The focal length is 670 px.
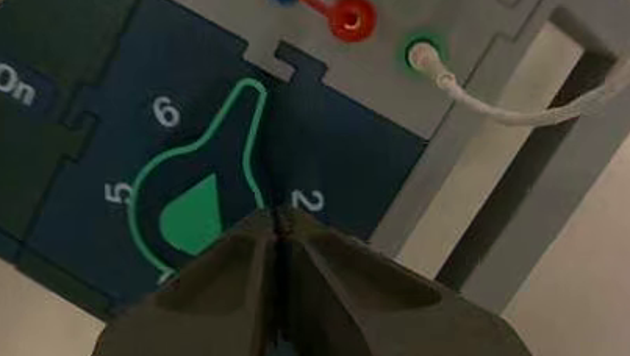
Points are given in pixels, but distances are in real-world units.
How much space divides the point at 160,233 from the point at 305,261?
3.81 inches

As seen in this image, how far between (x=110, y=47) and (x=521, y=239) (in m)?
0.14

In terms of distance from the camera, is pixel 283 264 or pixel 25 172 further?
pixel 25 172

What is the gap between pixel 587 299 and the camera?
29.3 centimetres

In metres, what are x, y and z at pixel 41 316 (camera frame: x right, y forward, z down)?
(-0.135, 0.322, 0.068)

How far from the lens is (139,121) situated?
8.22 inches

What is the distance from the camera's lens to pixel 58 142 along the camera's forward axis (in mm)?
213

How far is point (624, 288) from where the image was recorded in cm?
29.1

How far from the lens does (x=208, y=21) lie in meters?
0.20

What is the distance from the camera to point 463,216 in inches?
9.68

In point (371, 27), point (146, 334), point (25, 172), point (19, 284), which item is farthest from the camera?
point (19, 284)

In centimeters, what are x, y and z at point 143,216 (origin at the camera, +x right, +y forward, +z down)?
(-5.2, 19.7, 1.1)

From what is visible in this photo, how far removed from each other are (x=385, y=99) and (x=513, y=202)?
0.05 metres

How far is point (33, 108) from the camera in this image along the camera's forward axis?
8.27 inches

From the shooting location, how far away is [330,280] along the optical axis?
99mm

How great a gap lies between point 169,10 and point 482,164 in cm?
12.0

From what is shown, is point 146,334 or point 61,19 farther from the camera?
point 61,19

